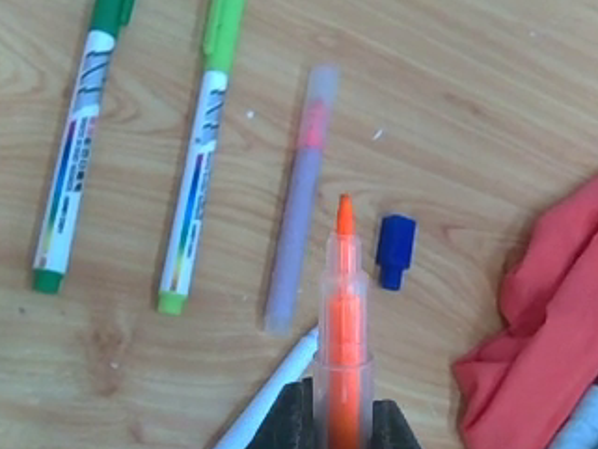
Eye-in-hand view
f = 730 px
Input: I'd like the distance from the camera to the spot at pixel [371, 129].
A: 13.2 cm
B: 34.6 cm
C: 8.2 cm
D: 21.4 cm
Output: B: 34.6 cm
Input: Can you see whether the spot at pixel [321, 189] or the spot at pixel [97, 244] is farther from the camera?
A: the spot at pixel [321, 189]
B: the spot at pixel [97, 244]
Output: A: the spot at pixel [321, 189]
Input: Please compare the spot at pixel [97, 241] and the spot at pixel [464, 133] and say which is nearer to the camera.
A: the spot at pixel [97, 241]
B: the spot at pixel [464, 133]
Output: A: the spot at pixel [97, 241]
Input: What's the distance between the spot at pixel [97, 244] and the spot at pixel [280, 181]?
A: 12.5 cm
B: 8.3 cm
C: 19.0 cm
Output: B: 8.3 cm
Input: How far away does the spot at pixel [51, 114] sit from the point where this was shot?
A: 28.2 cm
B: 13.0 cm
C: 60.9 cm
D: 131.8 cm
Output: A: 28.2 cm
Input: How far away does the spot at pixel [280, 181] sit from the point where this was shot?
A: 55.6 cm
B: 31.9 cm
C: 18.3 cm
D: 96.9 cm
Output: B: 31.9 cm
